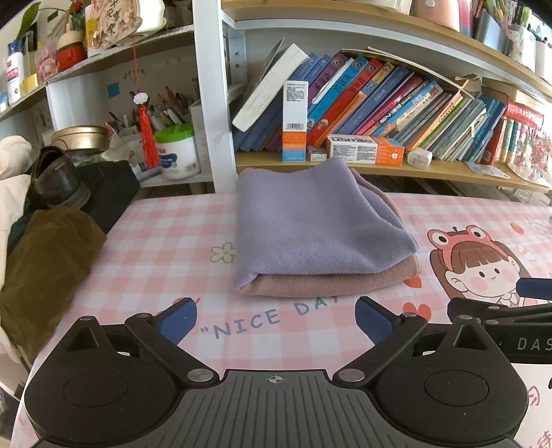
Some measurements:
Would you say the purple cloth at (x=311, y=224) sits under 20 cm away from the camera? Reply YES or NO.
NO
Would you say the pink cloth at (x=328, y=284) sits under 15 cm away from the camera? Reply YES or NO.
NO
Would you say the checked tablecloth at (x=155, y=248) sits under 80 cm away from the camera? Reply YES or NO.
YES
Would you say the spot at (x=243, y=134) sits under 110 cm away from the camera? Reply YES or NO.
YES
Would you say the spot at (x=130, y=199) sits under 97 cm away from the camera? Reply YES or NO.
YES
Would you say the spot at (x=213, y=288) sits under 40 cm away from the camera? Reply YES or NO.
YES
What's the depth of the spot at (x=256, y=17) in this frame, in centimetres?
33.7
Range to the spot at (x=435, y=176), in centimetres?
43.0
